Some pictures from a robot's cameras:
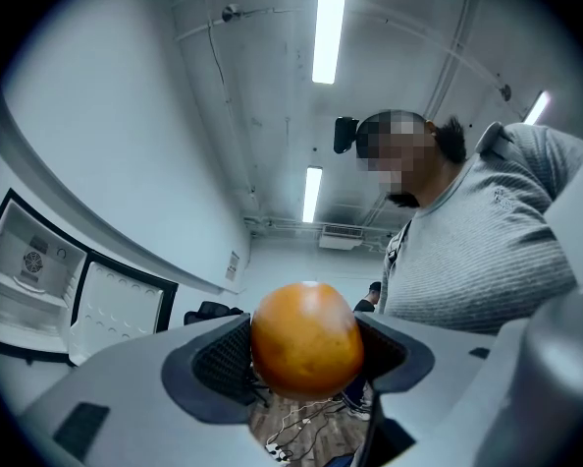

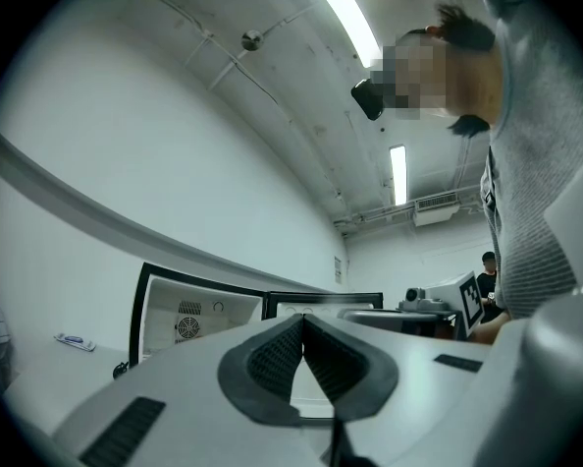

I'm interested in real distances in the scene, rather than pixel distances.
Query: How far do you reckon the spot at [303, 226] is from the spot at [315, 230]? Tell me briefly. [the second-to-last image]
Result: I'd say 0.32m.
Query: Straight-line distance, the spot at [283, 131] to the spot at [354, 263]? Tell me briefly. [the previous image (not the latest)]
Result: Straight line: 3.33m.
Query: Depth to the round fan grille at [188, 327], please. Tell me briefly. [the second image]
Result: Approximately 0.44m.
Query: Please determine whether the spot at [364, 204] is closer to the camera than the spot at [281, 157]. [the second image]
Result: No.
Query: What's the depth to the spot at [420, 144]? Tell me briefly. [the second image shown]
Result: 1.69m, roughly.
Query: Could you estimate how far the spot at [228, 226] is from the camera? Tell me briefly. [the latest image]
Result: That's 1.17m.
